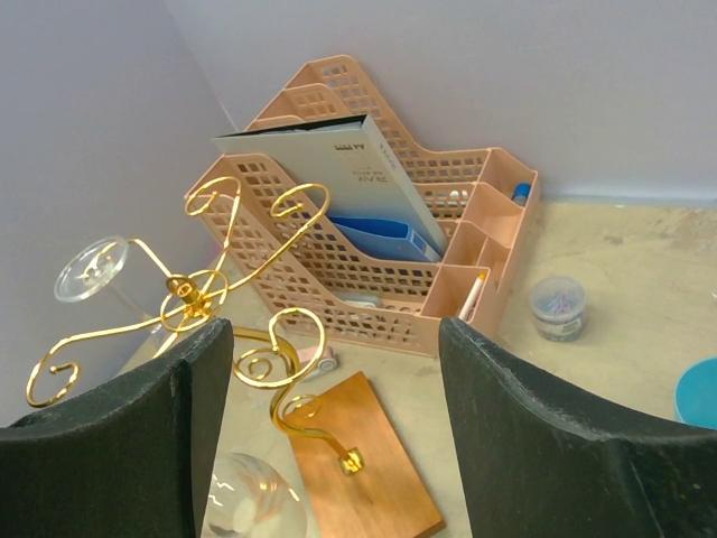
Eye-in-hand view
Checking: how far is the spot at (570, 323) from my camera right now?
approx. 55.8cm
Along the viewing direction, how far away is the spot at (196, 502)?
approx. 10.9cm
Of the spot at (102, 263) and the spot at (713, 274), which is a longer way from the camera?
the spot at (713, 274)
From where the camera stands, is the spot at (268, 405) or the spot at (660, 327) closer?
the spot at (660, 327)
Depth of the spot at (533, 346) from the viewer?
approx. 59.1cm
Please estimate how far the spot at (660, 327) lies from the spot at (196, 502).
approx. 57.8cm
